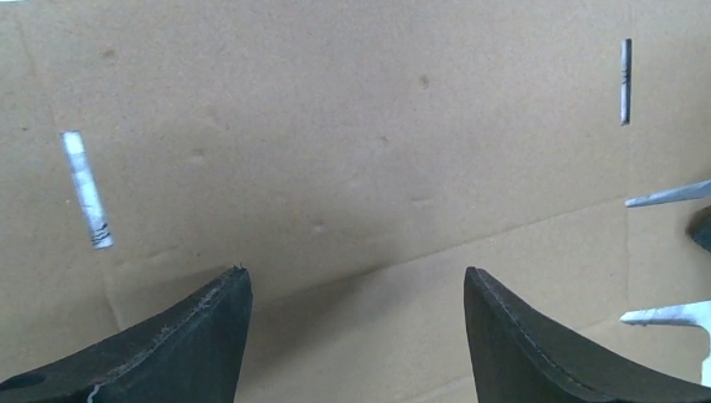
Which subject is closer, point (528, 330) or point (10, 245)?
point (528, 330)

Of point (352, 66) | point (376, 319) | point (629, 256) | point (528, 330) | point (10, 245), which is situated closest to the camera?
point (528, 330)

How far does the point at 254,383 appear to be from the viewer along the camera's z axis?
6.36 inches

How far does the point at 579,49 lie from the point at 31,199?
0.548ft

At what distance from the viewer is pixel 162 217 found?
14.2 centimetres

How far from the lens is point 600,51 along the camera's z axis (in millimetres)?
180

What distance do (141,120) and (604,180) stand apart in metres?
0.156

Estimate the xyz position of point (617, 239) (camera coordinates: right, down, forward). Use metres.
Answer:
(0.100, 0.015, 0.201)

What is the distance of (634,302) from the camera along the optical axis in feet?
0.695

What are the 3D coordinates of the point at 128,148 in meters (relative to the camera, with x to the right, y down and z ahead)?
(-0.056, -0.013, 0.136)

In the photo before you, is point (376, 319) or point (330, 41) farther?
point (376, 319)

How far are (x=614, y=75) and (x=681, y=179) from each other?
5.5cm

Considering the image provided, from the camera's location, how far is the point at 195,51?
13.7 centimetres

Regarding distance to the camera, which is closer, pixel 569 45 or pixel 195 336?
pixel 195 336

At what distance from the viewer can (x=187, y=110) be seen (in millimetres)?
139

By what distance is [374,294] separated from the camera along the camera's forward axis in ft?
0.559

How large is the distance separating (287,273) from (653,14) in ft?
0.504

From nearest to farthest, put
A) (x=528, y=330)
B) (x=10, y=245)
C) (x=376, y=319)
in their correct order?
(x=528, y=330)
(x=10, y=245)
(x=376, y=319)

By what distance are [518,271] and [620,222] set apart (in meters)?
0.047

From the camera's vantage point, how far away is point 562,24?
0.568 ft

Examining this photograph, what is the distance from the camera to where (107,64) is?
0.429ft

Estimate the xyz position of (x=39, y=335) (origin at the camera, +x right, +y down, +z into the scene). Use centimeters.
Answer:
(-7.9, 3.4, 13.8)

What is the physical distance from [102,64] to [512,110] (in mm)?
119
